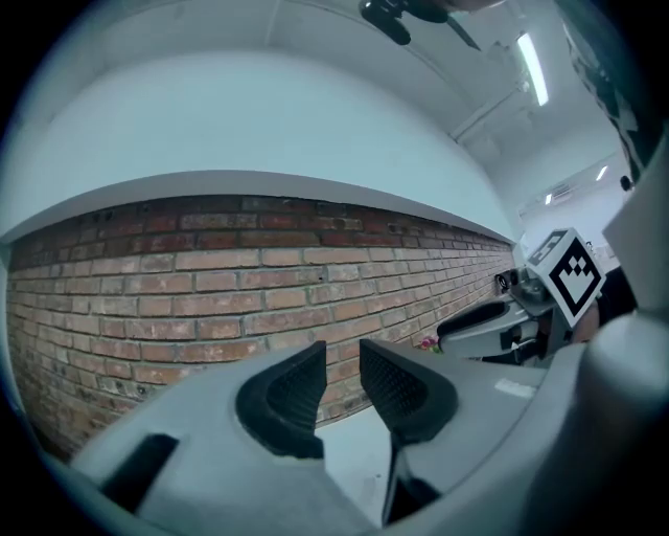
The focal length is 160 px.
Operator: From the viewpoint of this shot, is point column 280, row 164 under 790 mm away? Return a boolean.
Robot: True
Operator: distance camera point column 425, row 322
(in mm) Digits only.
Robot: 589
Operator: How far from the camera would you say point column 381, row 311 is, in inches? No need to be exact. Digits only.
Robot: 20
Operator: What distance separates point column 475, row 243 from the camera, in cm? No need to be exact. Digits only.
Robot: 103
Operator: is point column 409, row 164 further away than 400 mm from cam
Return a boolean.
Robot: True
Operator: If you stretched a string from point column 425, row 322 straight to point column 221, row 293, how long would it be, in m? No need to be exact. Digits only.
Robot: 0.73
